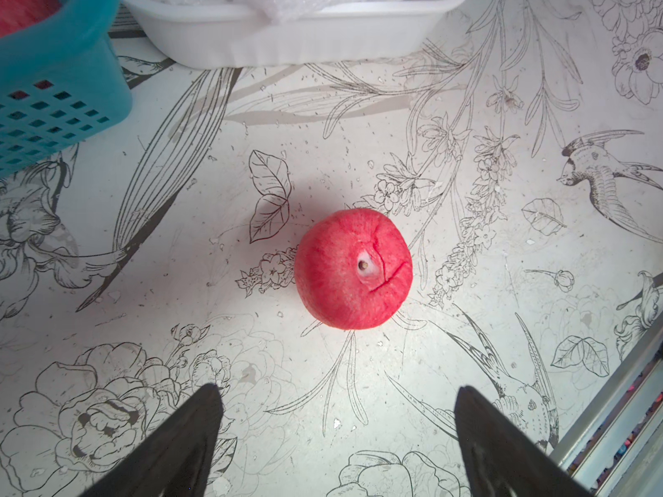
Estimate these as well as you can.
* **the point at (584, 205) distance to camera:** 26cm
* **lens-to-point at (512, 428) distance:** 7cm
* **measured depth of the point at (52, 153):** 19cm
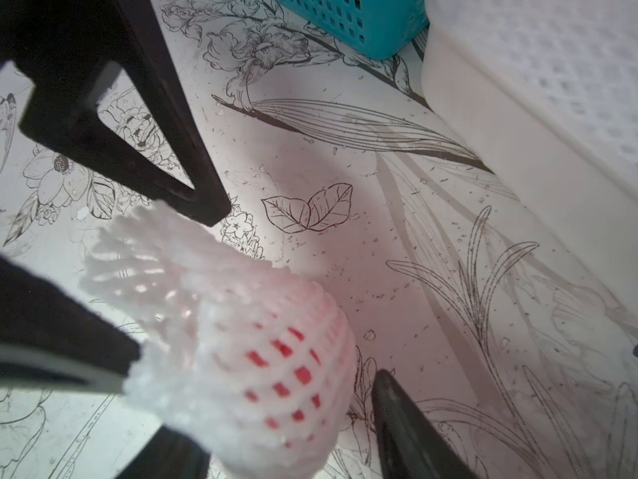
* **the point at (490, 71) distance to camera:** 14cm
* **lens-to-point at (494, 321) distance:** 16cm
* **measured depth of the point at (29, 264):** 20cm
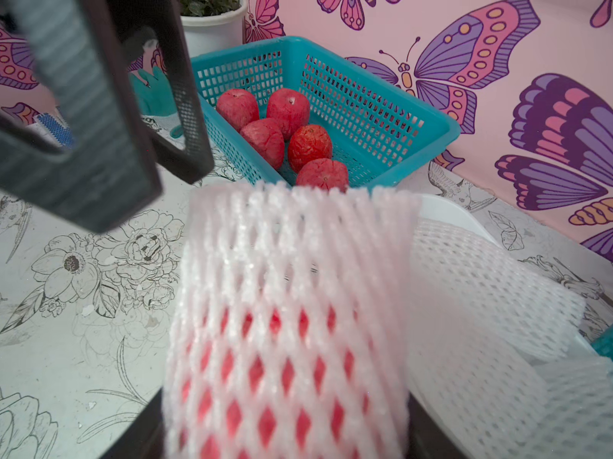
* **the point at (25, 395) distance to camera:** 21cm
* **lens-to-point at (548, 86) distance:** 37cm
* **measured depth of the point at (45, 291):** 26cm
